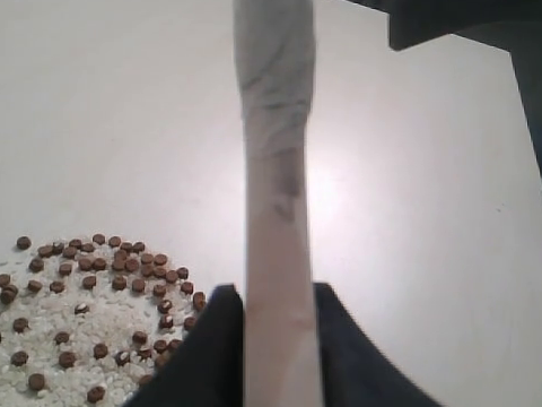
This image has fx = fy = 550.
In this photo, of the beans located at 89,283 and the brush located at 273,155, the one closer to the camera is the brush.
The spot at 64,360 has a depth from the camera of 27 centimetres.
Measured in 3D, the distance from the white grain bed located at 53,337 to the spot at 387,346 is 19 centimetres.
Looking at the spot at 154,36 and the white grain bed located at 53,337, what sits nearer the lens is the white grain bed located at 53,337.
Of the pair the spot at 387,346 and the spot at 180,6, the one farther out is the spot at 180,6.
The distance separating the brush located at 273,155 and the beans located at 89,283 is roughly 24 centimetres.
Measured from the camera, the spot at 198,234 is 37 centimetres away.
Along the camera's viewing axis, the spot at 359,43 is 72 centimetres out.
